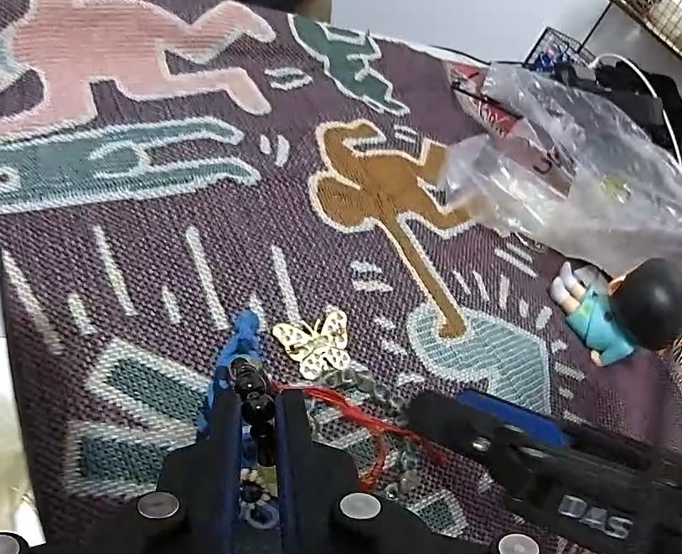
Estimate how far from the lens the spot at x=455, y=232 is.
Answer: 36.3 centimeters
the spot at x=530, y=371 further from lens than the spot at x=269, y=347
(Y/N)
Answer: Y
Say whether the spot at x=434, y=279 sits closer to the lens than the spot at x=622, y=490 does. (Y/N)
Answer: N
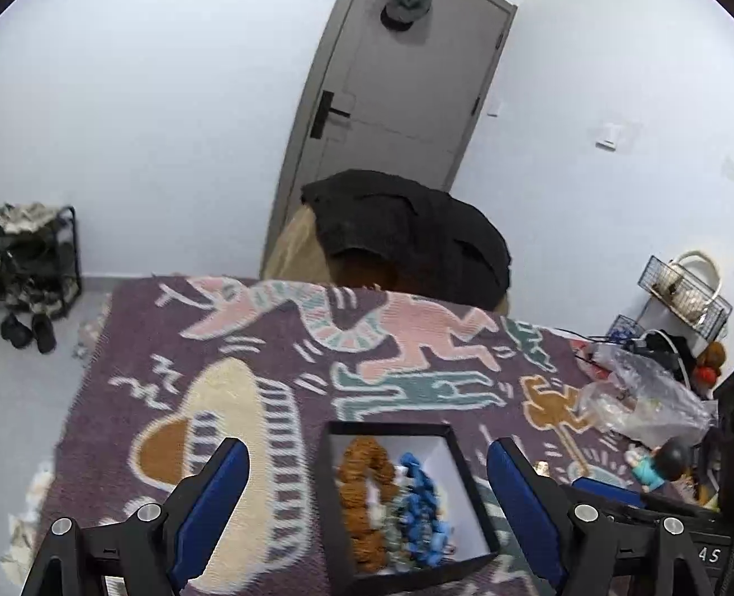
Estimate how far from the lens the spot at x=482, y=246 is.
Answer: 71.5 centimeters
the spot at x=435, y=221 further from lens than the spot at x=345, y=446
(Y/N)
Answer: Y
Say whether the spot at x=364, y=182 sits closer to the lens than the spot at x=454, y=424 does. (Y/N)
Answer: N
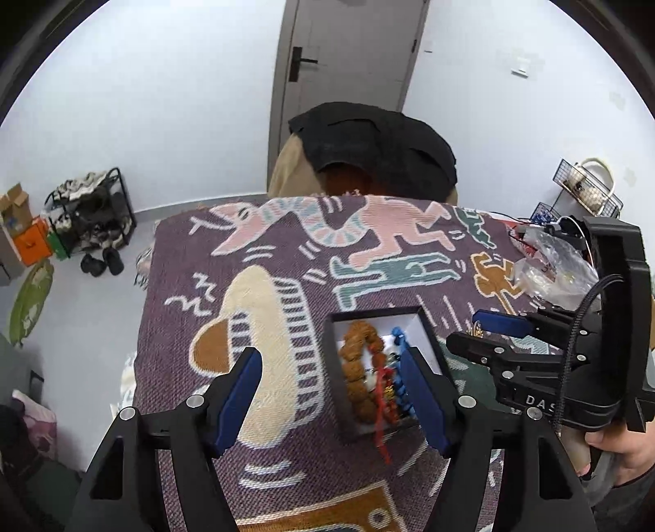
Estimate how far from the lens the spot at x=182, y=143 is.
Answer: 116.4 centimeters
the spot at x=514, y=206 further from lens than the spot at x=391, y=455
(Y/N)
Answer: Y
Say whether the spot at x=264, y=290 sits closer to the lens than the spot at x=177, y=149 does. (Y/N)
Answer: Y
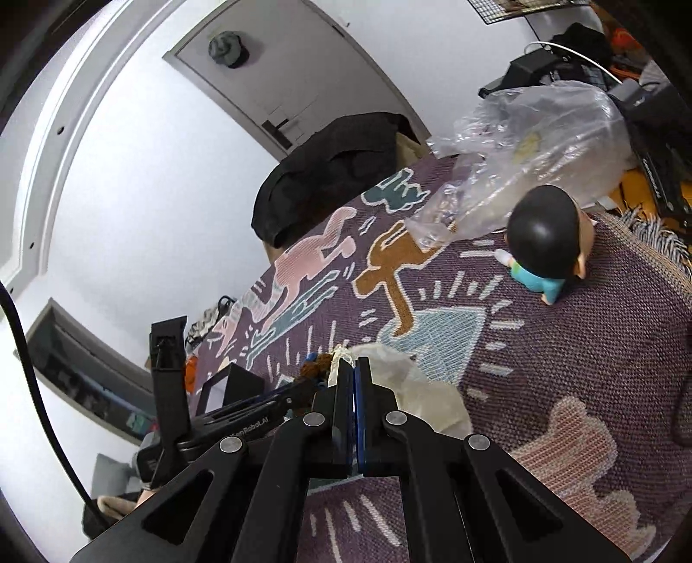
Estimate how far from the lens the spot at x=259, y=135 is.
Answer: 134.3 centimeters
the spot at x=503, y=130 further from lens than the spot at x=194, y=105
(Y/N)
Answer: N
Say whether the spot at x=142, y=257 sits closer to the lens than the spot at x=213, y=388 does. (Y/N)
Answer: N
